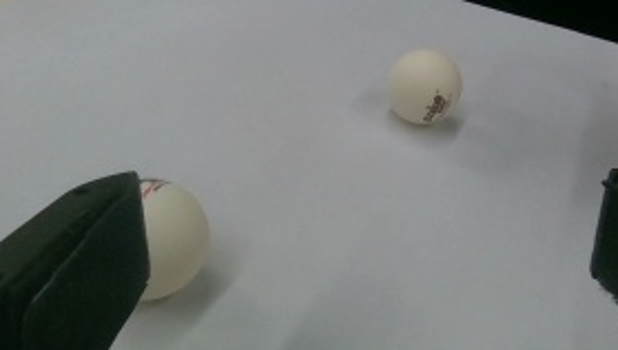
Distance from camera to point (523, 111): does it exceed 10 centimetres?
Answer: yes
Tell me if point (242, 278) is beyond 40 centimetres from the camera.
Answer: no
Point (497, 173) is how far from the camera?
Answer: 23.6 centimetres
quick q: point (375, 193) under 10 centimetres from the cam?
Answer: no
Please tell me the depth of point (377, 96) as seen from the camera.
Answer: 28.3 centimetres
